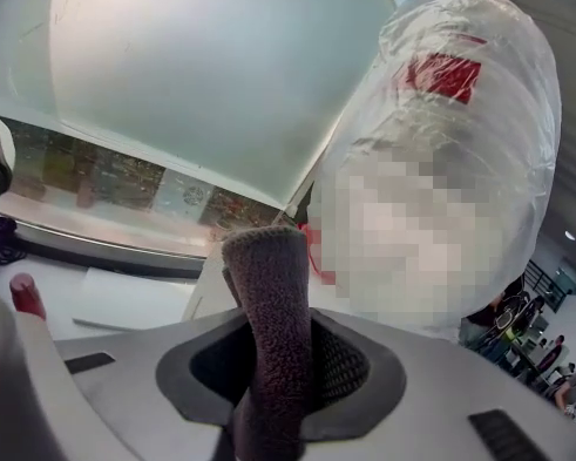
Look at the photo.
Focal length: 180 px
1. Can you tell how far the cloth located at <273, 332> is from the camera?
7.6 centimetres
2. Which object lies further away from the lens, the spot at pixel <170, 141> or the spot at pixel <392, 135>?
the spot at pixel <170, 141>
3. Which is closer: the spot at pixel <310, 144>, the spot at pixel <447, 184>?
the spot at pixel <447, 184>
